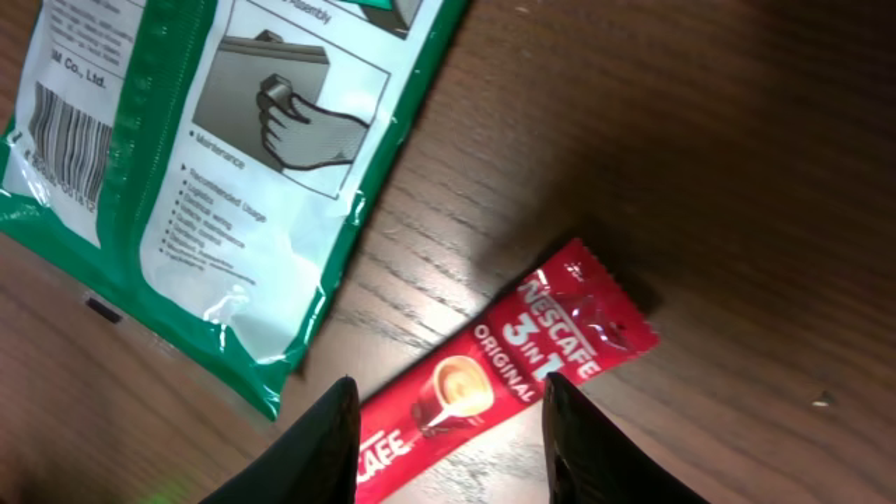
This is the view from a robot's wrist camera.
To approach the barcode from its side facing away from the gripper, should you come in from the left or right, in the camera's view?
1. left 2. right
1
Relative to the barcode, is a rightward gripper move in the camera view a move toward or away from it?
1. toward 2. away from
2
